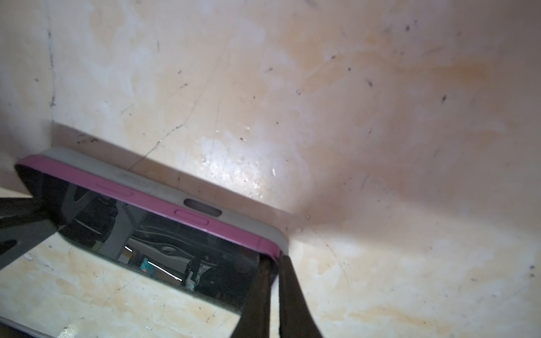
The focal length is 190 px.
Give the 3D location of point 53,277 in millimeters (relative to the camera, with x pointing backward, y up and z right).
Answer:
(-176, -98, -205)

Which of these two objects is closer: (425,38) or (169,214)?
(425,38)

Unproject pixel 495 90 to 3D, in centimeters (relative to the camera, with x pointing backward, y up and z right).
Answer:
(-6.3, 2.3, 7.3)

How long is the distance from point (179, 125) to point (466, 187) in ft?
0.412

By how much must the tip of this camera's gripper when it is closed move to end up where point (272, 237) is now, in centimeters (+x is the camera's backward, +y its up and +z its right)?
(-0.4, 1.5, 0.0)

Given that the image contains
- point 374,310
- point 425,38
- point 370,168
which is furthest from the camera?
point 374,310

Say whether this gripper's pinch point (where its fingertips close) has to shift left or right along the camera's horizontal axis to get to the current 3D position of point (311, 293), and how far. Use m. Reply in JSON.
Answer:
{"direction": "right", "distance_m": 0.025}

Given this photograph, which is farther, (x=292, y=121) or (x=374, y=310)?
(x=374, y=310)

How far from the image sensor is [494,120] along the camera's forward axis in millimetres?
66

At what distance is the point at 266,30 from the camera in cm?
6.7

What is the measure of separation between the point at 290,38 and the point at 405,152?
0.197 feet

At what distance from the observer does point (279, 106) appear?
77mm

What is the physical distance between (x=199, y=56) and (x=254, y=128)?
0.034 metres

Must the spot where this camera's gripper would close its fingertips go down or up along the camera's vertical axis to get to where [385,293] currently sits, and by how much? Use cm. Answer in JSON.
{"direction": "down", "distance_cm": 2.0}

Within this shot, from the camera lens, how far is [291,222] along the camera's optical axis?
10.1 centimetres

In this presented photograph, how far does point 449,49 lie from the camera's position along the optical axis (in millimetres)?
61

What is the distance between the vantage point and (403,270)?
10.1 centimetres

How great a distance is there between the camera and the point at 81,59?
0.083 meters

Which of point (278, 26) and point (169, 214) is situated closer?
point (278, 26)

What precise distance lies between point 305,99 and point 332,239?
0.069m

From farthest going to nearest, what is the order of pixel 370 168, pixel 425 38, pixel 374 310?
pixel 374 310
pixel 370 168
pixel 425 38

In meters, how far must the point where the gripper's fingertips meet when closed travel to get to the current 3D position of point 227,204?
0.040

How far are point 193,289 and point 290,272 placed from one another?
3.21 inches

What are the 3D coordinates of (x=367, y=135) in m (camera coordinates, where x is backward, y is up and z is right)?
(-0.076, 0.011, 0.037)

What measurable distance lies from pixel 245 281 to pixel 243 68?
106 mm

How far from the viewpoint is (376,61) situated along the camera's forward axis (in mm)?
65

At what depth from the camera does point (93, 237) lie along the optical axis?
0.120m
